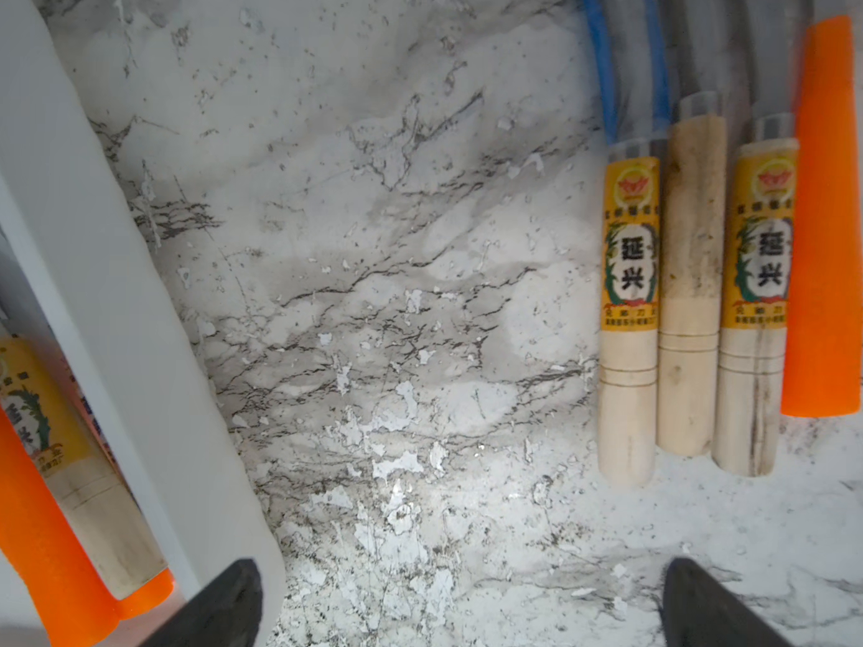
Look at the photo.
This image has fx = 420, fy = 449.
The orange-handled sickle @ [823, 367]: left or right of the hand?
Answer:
right
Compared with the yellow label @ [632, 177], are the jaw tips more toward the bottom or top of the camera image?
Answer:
bottom
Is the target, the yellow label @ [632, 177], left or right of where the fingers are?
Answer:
right
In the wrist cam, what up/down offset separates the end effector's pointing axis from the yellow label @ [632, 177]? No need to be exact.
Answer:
up: 0.07 m
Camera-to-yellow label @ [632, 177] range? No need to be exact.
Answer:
0.16 m
